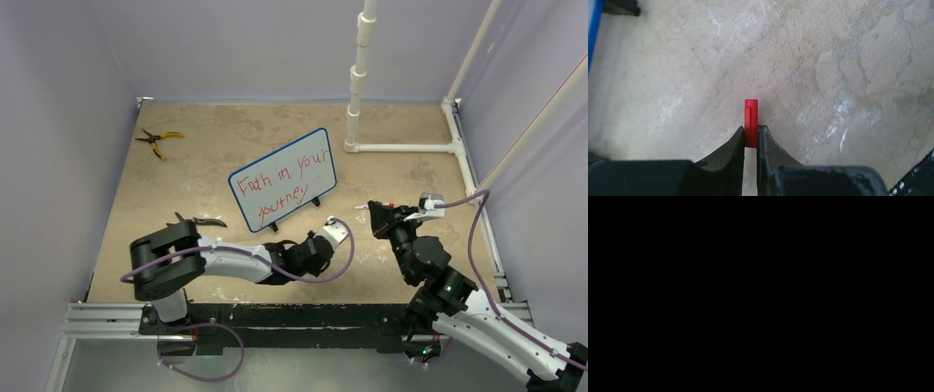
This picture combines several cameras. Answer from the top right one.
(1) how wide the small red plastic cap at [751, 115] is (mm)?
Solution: It's about 11 mm across.
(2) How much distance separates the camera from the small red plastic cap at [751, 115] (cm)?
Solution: That's 14 cm.
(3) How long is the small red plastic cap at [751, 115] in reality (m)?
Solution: My estimate is 0.04 m.
